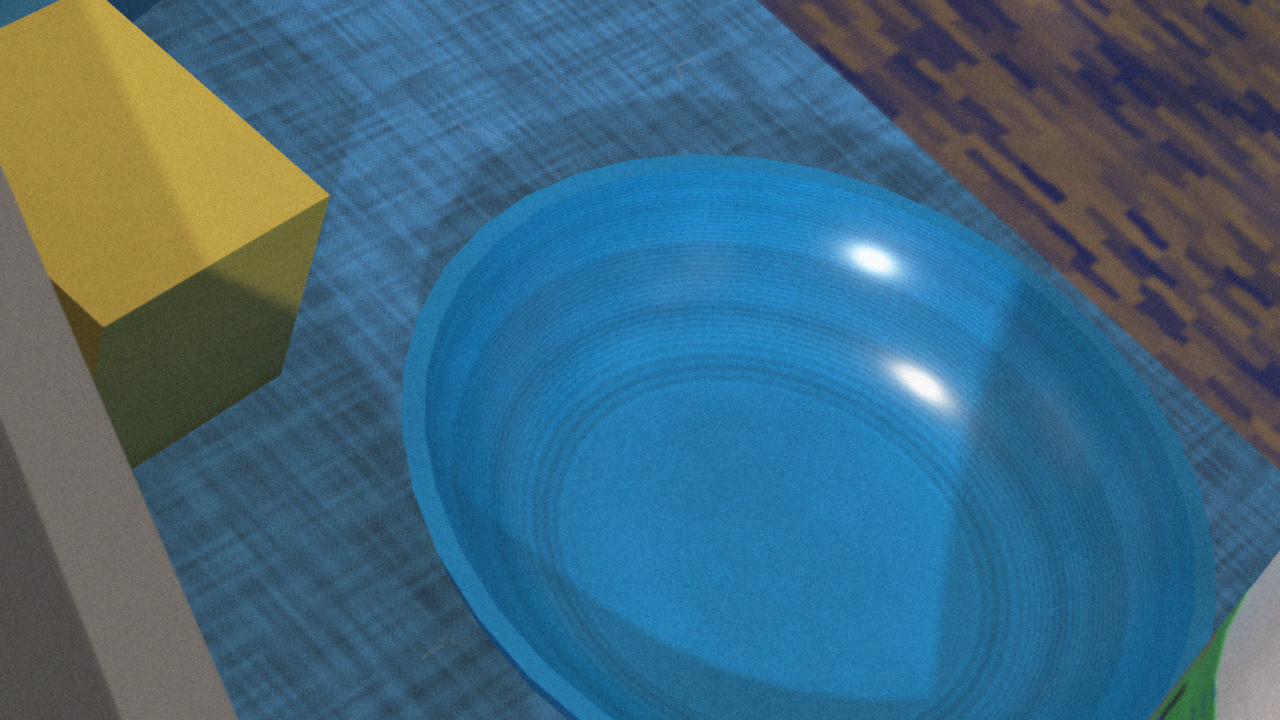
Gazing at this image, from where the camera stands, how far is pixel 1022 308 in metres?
0.38

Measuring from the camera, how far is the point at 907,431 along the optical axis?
0.38m

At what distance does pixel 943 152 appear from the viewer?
1.88 meters

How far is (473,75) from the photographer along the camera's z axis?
0.41m

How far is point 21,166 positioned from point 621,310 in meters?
0.09

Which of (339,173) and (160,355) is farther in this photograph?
(339,173)

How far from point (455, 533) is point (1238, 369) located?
1559 millimetres

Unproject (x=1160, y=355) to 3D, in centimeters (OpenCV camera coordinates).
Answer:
(36.2, -0.3, 180.7)

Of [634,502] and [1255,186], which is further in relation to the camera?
[1255,186]

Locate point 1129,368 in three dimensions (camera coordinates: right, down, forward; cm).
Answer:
(7.0, 0.1, 37.2)

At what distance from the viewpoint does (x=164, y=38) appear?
1.299 ft

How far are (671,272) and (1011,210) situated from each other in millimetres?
1513

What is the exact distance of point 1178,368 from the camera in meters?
1.80

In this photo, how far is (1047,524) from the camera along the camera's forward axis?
0.37 m

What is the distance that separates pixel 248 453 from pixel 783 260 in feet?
0.28

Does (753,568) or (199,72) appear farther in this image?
(199,72)

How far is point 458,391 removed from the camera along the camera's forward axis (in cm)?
34.5
